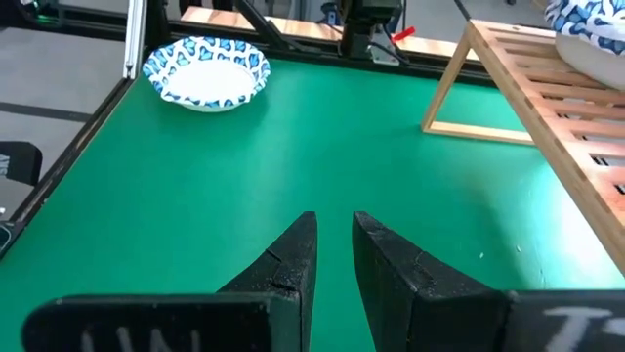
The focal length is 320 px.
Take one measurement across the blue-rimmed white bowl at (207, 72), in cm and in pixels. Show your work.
Real size ~ 17.6 cm
Edge pixels: (142, 69), (267, 79)
Apparent size = sqrt((267 - 142)**2 + (79 - 69)**2) = 125 px
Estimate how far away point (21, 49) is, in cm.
211.4
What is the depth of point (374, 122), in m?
0.508
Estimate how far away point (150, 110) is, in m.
0.462
